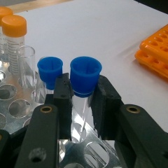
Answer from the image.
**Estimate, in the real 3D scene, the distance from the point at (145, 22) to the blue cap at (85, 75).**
Roughly 0.467 metres

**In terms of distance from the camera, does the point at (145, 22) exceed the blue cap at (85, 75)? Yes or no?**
Yes

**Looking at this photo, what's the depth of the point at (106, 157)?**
Roughly 0.112 metres

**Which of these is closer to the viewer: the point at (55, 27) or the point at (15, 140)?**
The point at (15, 140)

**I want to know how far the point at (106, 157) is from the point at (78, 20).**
Roughly 0.386 metres

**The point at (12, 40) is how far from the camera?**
Roughly 0.127 metres

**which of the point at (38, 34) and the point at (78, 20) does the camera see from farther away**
The point at (78, 20)

